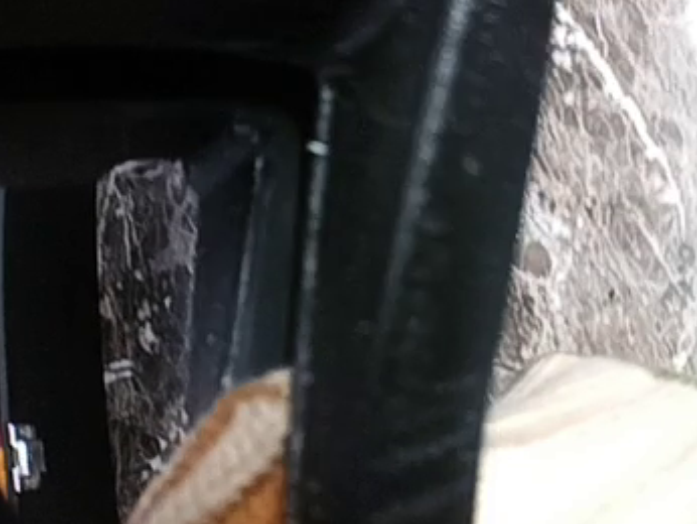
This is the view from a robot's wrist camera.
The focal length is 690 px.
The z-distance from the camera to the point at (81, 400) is 341 mm.
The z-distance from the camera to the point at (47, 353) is 323 mm.
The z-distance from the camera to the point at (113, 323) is 366 mm.
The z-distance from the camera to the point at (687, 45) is 285 mm.
